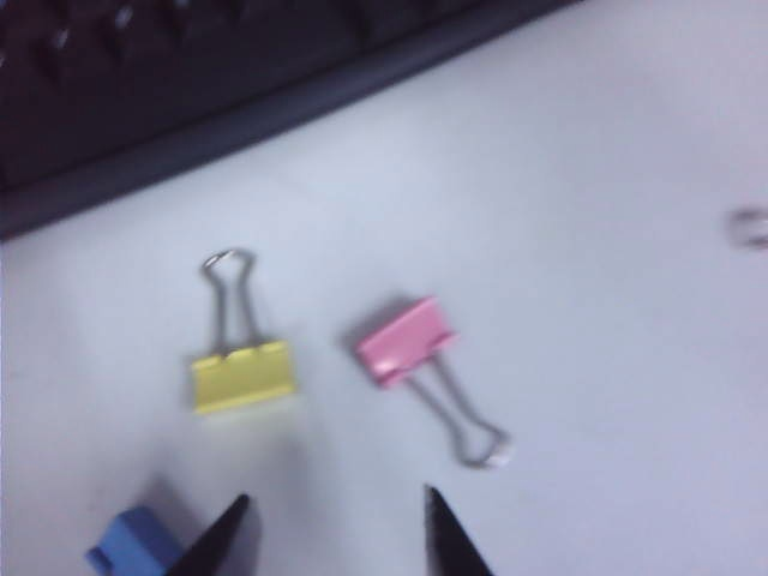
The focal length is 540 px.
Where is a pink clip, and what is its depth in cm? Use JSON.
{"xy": [417, 335], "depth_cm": 15.0}
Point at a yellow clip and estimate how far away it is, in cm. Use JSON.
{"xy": [249, 375], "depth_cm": 14.4}
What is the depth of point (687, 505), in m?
0.14
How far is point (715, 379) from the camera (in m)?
0.15
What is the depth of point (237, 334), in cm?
15.2
